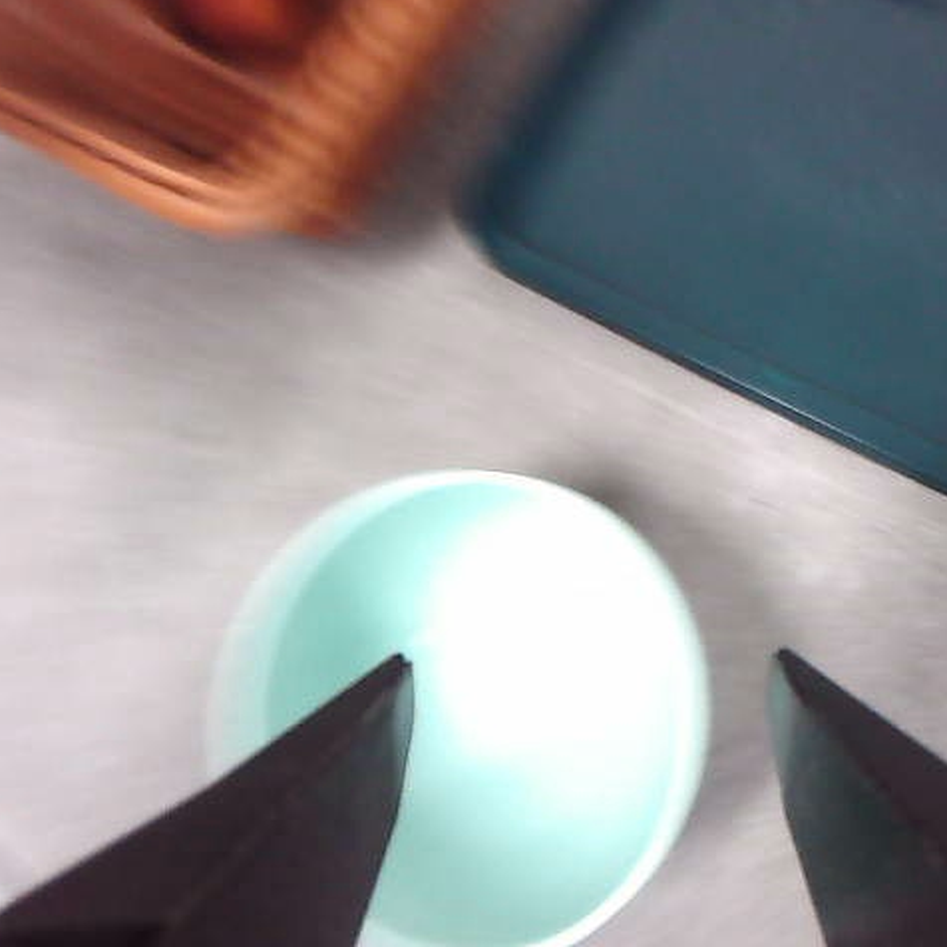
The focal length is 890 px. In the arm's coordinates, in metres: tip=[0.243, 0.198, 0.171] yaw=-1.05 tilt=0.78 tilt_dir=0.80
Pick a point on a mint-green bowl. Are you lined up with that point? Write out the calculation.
Mint-green bowl: at (464, 697)
Spot straight below the gripper: (723, 754)
Gap right in the picture ~ -0.078 m
Gap up in the picture ~ 0.017 m
Picture right, in the arm's axes = (cos(yaw), sin(yaw)) = (cos(-1.05), sin(-1.05)) = (0.498, -0.867)
Picture up, in the arm's axes = (-sin(yaw), cos(yaw)) = (0.867, 0.498)
Move = gap right * picture right + gap up * picture up = -0.078 * (0.498, -0.867) + 0.017 * (0.867, 0.498) = (-0.024, 0.076) m
New position = tip + move = (0.243, 0.198) + (-0.024, 0.076) = (0.219, 0.274) m
Length of the move = sqrt((-0.024)**2 + 0.076**2) = 0.080 m
Lined up (within 0.02 m)? 0.080 >= 0.02, so no
